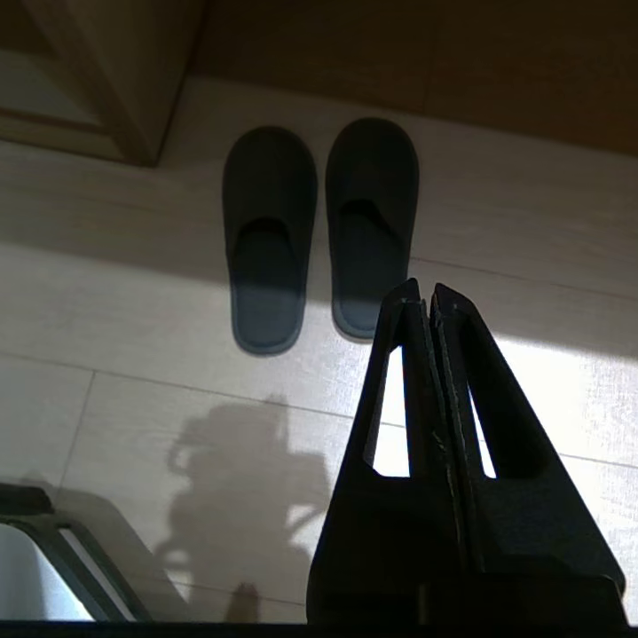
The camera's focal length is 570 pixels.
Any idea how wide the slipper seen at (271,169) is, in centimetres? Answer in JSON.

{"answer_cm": 9.7}

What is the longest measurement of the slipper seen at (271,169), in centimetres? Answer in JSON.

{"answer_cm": 26.9}

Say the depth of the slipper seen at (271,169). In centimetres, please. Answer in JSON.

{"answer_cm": 64.6}

